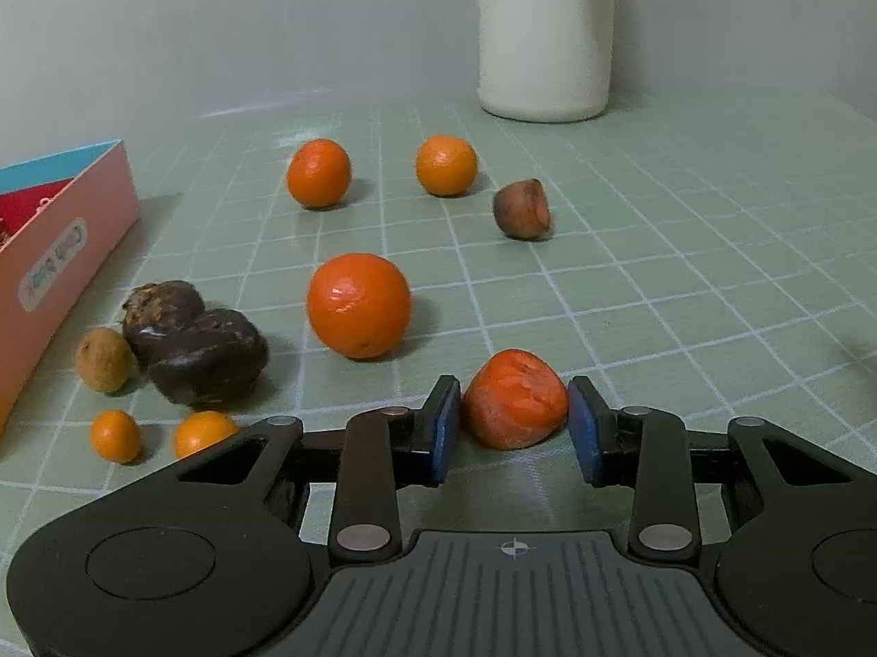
Q1. Considering the location of the large orange at [360, 300], what displacement along the camera's left/right, up/down and forward/back would the brown fruit at [521, 210] need to reach it?
1. 0.055 metres to the left, then 0.038 metres down, then 0.081 metres back 2. 0.055 metres to the left, then 0.038 metres up, then 0.081 metres back 3. 0.055 metres to the right, then 0.038 metres down, then 0.081 metres back 4. 0.055 metres to the right, then 0.038 metres up, then 0.081 metres back
A1. 1.

Q2. quick one: in the image, would the brown fruit at [521, 210] go down or up to get to the reddish-orange fruit at [517, 399]?
1. down 2. up
A2. 1.

Q3. Versus the large orange at [360, 300], is the reddish-orange fruit at [517, 399] further right or further left in the image?
1. left 2. right
A3. 2.

Q4. Is the measured width of the reddish-orange fruit at [517, 399] below 0.02 metres?
1. No 2. Yes
A4. 1.

Q5. The reddish-orange fruit at [517, 399] is the goal; which way does the brown fruit at [521, 210] move relative to the camera: farther or closer?
1. closer 2. farther
A5. 1.

Q6. Is the brown fruit at [521, 210] narrow enough to fit between fingers that open to 0.06 metres?
1. Yes 2. No
A6. 1.

